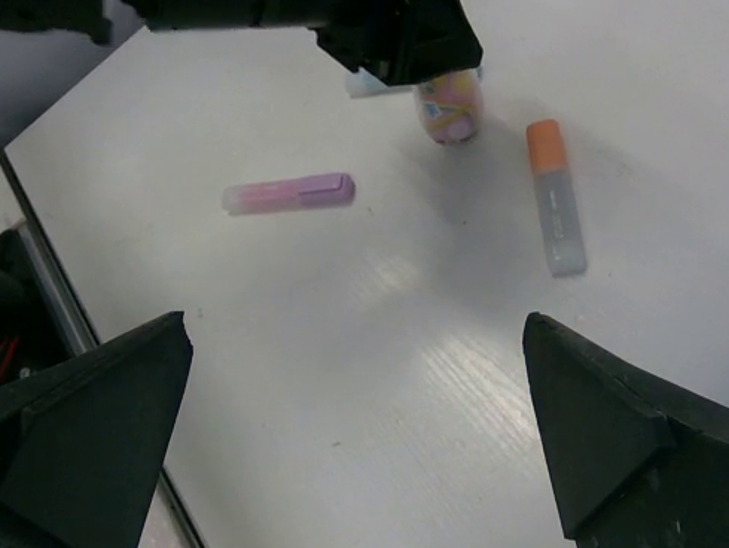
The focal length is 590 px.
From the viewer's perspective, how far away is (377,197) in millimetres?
461

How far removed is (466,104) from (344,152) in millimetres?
117

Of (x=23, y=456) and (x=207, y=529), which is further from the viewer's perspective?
(x=207, y=529)

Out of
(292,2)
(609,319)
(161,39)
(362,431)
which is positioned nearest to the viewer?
(292,2)

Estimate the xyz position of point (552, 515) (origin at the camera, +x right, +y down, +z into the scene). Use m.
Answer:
(0.105, 0.135, 0.327)

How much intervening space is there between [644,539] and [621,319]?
0.300 m

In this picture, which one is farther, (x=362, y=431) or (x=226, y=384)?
(x=226, y=384)

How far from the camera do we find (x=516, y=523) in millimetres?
332

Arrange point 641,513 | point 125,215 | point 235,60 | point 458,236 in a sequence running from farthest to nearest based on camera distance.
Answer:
point 235,60 → point 125,215 → point 458,236 → point 641,513

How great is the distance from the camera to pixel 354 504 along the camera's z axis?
369 millimetres

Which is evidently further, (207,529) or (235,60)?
(235,60)

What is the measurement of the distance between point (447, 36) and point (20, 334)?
440mm

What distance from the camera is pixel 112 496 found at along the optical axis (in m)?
0.110

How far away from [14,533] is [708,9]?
520 millimetres

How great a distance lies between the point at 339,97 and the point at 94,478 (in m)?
0.463

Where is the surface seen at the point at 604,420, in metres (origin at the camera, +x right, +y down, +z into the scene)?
(0.039, 0.024, 0.095)

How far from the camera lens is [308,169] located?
499mm

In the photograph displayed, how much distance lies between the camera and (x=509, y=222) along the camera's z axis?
1.350 feet

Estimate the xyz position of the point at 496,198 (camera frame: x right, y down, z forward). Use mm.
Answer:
(96, -55, 424)

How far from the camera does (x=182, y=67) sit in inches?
24.57

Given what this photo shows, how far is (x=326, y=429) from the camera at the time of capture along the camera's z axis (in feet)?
1.301

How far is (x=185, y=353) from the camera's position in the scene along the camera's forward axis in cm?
14.9

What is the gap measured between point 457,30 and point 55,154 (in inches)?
19.41
